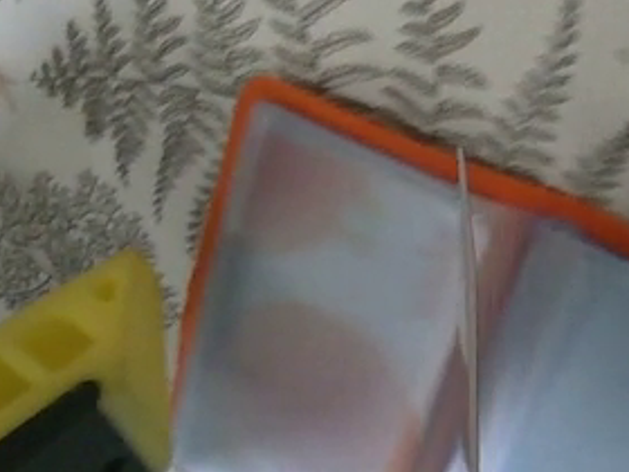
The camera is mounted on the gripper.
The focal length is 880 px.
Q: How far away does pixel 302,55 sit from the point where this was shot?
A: Close to 0.195 m.
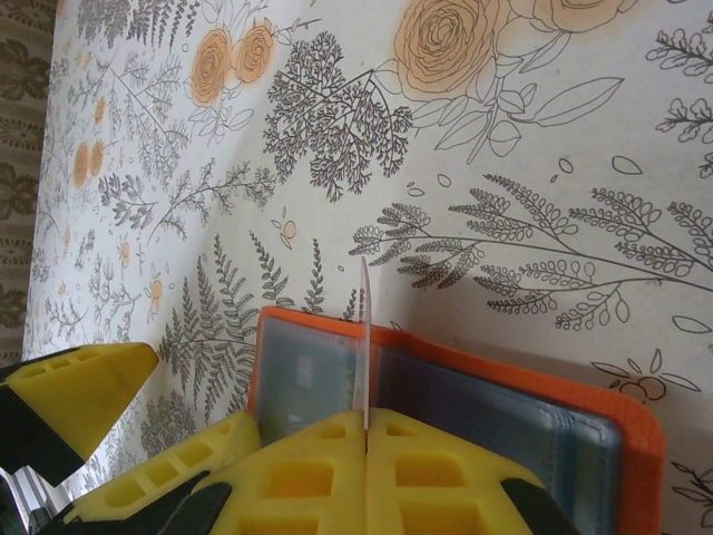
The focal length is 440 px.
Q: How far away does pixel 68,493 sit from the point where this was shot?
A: Close to 0.348 m.
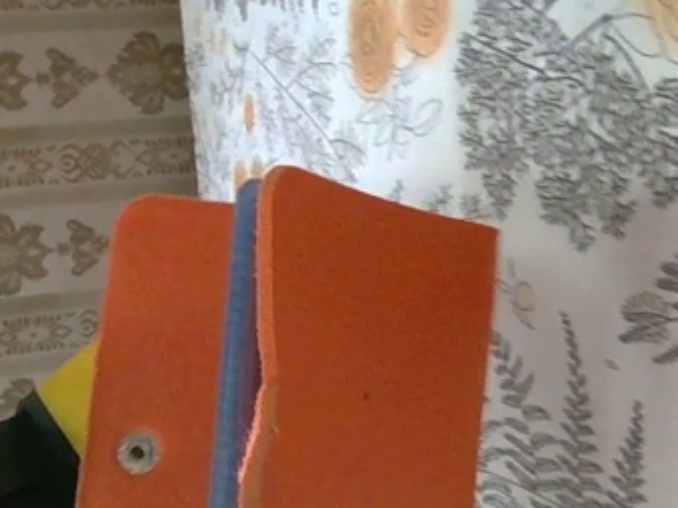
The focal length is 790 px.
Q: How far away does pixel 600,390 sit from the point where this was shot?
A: Close to 0.175 m.
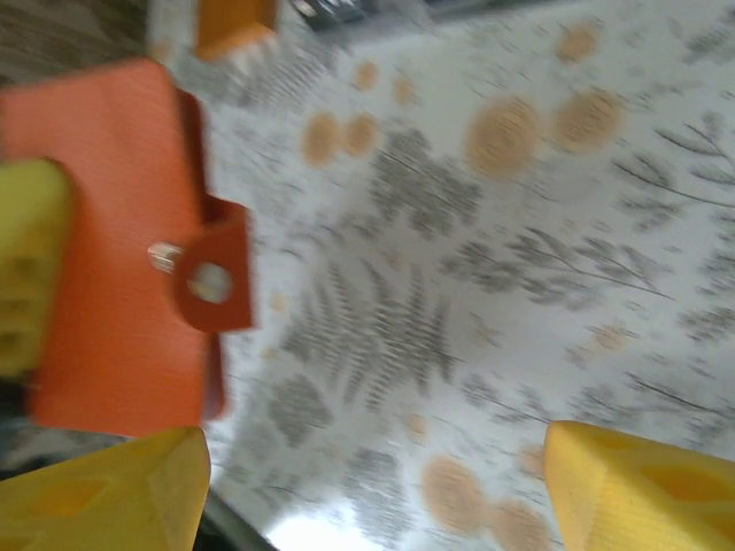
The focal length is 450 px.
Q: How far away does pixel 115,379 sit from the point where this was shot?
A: Close to 0.130 m.
